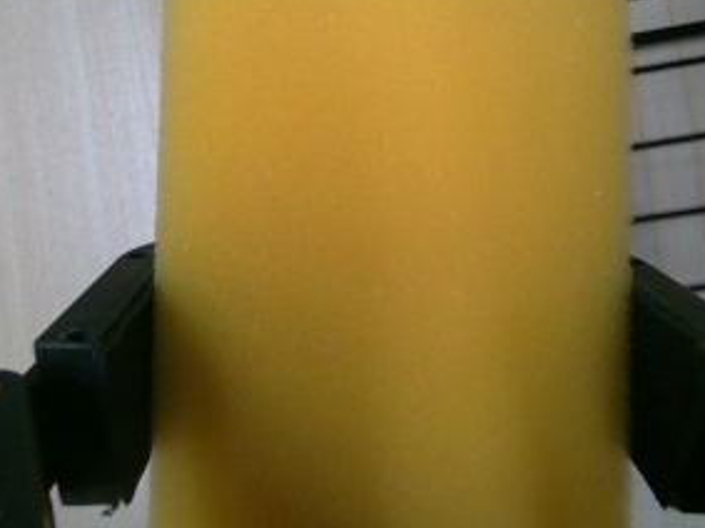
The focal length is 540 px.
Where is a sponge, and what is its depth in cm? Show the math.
Position in the image: (392, 232)
Edges: (160, 231), (626, 231)
Span in the image = 626 - 160 = 466 px
Actual span ≈ 6.6 cm
Depth = focal length × actual span / span in the image = 540 × 6.6 / 466 = 7.6 cm
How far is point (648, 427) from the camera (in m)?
0.07
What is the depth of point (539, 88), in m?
0.07
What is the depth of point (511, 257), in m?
0.07
